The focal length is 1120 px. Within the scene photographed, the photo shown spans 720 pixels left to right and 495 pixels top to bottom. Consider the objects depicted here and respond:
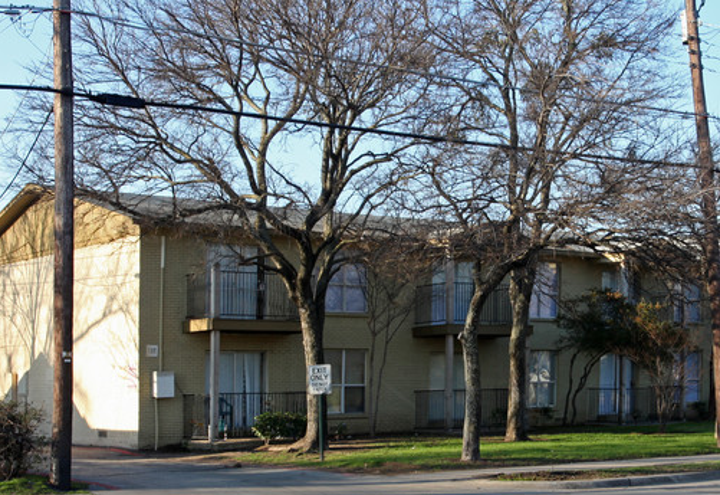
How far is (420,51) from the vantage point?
2282cm

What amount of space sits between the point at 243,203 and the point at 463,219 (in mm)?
4758

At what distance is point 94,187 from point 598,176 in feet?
32.9

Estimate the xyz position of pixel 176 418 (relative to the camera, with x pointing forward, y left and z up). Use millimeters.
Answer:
(27623, 4394, -4119)

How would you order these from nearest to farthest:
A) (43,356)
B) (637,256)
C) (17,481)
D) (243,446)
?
(17,481)
(637,256)
(243,446)
(43,356)

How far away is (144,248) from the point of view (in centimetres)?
2776

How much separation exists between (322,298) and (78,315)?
347 inches

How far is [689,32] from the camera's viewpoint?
23.2 meters

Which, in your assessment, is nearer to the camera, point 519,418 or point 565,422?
point 519,418

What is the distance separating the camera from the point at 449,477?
19.8 metres

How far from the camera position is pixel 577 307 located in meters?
32.5

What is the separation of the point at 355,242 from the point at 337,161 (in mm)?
1862

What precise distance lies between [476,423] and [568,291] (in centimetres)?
1324

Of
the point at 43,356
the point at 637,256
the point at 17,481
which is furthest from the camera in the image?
the point at 43,356

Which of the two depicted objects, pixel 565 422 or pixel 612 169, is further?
pixel 565 422

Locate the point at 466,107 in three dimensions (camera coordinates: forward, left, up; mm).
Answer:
(23521, -2236, 2934)

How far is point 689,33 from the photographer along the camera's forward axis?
2322 cm

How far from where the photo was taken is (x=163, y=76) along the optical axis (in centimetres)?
2254

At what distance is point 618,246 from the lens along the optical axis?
21.5 meters

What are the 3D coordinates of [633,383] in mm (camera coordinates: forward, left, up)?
(35924, -8941, -4449)

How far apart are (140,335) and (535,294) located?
39.4 feet

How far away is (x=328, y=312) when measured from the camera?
29933 millimetres

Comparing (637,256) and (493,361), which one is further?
(493,361)
